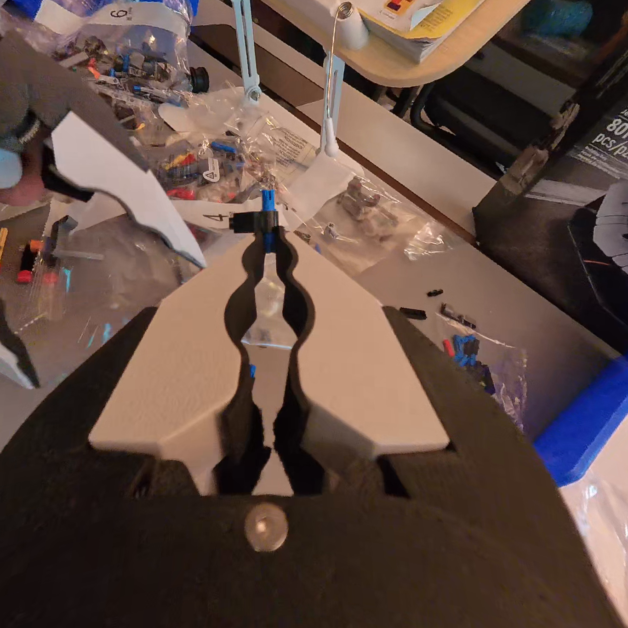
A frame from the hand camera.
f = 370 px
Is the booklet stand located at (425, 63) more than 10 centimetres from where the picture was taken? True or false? true
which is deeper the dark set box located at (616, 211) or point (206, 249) the dark set box located at (616, 211)
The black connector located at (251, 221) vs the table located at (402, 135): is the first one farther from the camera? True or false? false
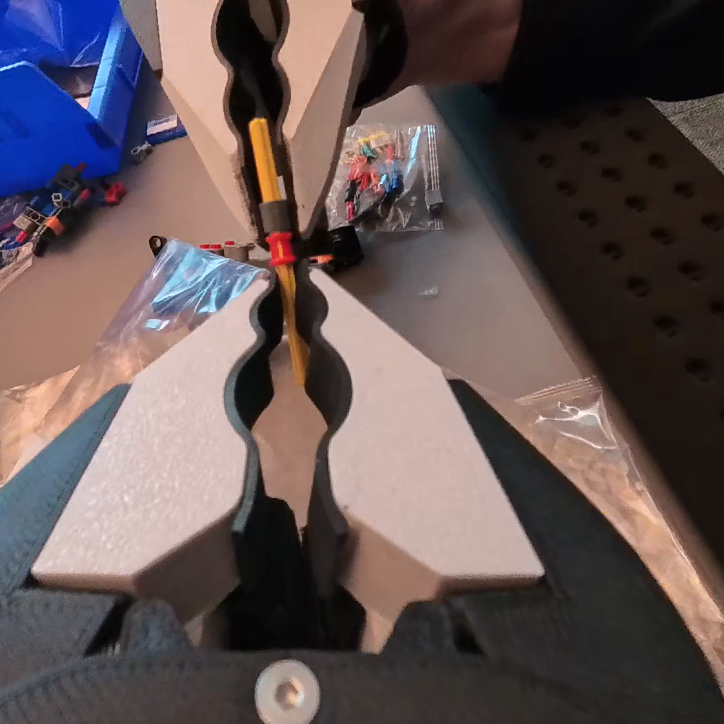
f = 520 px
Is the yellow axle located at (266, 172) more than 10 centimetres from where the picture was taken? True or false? true
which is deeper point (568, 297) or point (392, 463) point (568, 297)
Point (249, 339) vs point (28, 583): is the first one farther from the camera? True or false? true
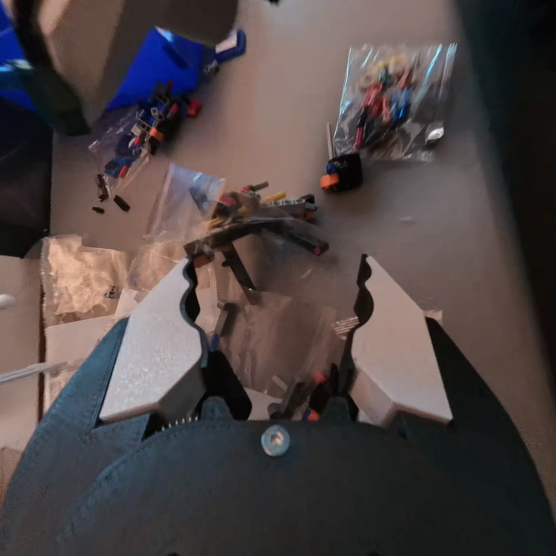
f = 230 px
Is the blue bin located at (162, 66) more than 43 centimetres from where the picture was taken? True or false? false
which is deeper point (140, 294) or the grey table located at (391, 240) point (140, 294)
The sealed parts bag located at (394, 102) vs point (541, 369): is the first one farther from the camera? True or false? true
